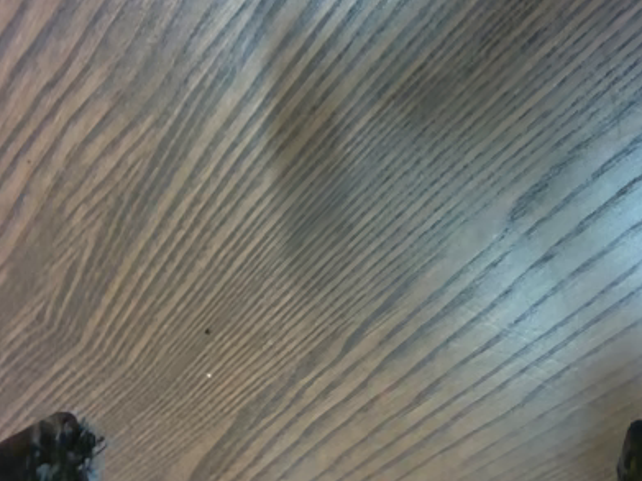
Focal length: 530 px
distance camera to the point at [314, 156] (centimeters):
16.6
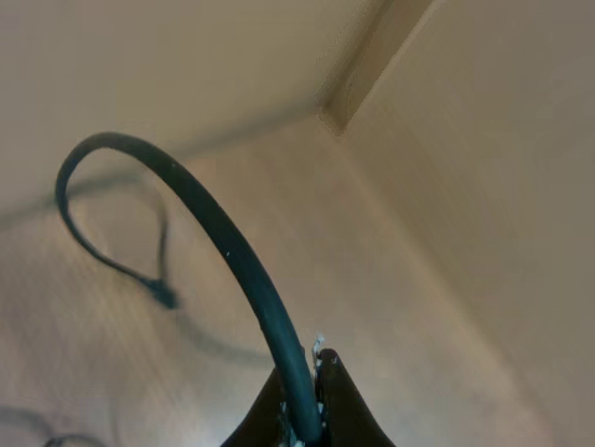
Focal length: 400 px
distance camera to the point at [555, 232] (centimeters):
43.3
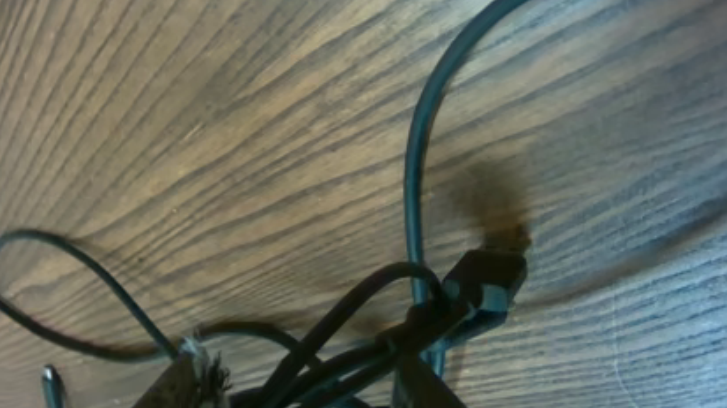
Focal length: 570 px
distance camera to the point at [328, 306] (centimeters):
19.9
